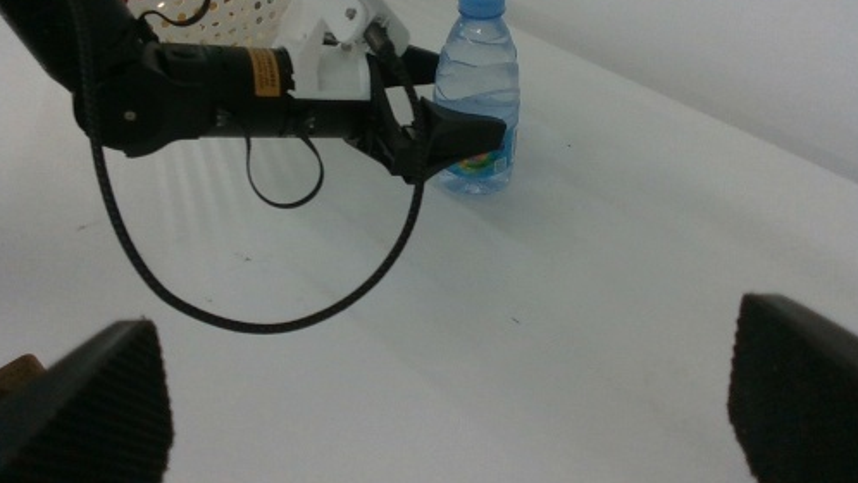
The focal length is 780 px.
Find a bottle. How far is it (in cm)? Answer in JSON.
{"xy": [478, 68], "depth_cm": 54.0}
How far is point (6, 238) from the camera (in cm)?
57.4
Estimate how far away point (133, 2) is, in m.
0.632
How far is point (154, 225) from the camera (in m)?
0.583
